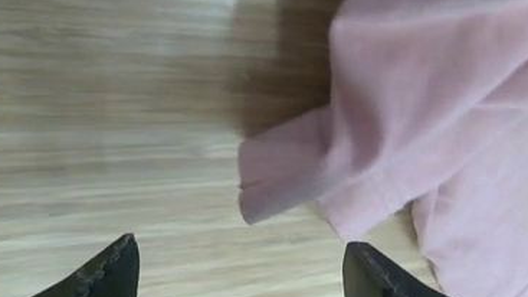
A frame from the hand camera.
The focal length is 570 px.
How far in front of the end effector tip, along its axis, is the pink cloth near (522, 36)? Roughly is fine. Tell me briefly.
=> About 53 mm, forward only.
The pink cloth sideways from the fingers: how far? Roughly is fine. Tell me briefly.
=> 81 mm right, approximately.
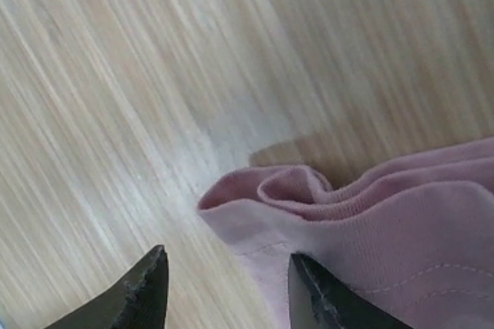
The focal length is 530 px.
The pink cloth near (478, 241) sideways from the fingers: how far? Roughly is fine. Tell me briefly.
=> 54 mm right, approximately.
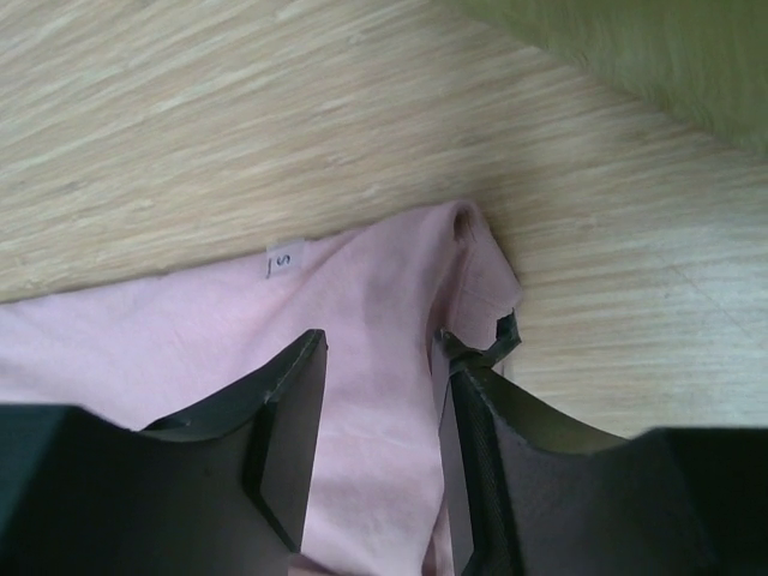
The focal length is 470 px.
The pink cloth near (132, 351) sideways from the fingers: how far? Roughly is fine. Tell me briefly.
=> 146 mm left, approximately.
